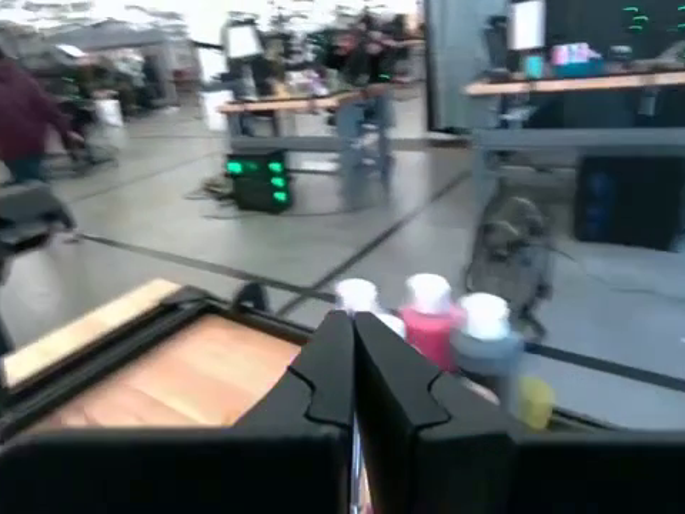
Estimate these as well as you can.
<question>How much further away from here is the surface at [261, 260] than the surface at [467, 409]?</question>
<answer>~2.84 metres</answer>
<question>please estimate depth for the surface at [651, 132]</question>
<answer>~2.47 metres</answer>
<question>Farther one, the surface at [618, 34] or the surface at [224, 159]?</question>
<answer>the surface at [224, 159]</answer>
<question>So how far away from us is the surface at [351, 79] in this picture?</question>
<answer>~3.52 metres</answer>
